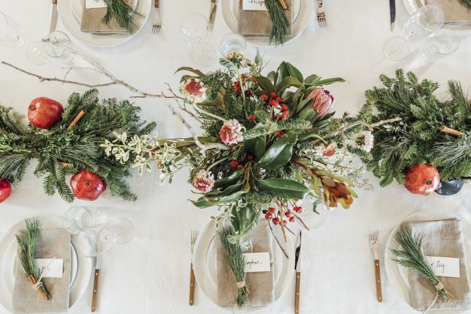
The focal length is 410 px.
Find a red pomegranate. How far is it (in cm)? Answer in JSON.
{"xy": [87, 185], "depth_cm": 100.2}
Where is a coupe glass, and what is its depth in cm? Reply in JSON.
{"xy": [103, 237], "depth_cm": 104.9}
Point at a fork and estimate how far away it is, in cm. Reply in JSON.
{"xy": [377, 261], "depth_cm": 105.8}
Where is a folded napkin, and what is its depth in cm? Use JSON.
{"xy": [251, 278], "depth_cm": 102.9}
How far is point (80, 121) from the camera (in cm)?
100.8
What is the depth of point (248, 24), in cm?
107.2
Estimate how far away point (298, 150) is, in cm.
81.6
